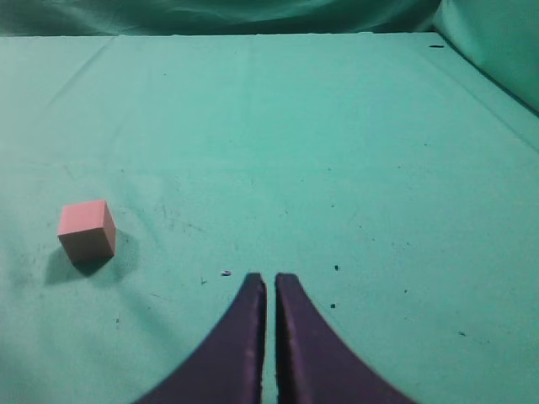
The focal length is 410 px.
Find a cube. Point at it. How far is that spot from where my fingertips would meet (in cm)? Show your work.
Where the fingertips would meet: at (267, 273), depth: about 12.1 cm
Cube: at (87, 229), depth: about 28.1 cm
Ahead = object depth - fingertip depth = 28.1 - 12.1 = 16.0 cm
Right of the fingertips: about -12.3 cm
Down from the fingertips: about 0.3 cm
Distance = sqrt(ahead^2 + right^2 + down^2) = sqrt(16.0^2 + (-12.3)^2 + 0.3^2) = 20.2 cm
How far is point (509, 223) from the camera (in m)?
0.313
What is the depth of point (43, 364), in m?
0.238
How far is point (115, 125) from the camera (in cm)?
45.1
